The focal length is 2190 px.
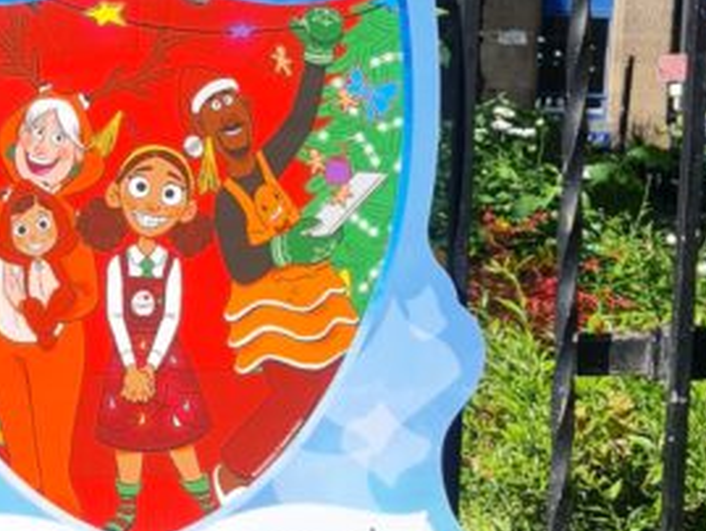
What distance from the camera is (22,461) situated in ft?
8.49

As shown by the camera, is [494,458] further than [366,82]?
Yes

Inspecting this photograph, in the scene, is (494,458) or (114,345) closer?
(114,345)

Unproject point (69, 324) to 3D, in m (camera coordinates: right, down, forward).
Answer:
(-0.34, 0.07, 2.61)

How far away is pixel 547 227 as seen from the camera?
7.29 metres

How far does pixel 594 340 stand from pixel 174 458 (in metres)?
0.62

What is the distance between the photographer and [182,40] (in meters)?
2.63

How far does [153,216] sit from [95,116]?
0.14 m

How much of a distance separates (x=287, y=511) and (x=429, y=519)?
190mm

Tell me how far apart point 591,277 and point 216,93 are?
12.9ft

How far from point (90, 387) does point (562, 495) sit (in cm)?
65

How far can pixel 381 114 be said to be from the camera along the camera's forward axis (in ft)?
9.00

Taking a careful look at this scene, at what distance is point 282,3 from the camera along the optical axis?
2.69 m

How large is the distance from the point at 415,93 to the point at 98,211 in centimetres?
43

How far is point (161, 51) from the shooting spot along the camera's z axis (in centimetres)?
262

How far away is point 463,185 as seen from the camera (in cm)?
282

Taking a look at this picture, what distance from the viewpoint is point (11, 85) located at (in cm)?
256

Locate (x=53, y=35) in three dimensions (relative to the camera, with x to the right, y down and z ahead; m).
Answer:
(-0.35, -0.27, 2.57)

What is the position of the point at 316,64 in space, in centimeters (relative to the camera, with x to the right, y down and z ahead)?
(-5, -25, 271)

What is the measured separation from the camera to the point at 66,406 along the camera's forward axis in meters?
2.61

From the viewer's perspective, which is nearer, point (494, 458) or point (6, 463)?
point (6, 463)
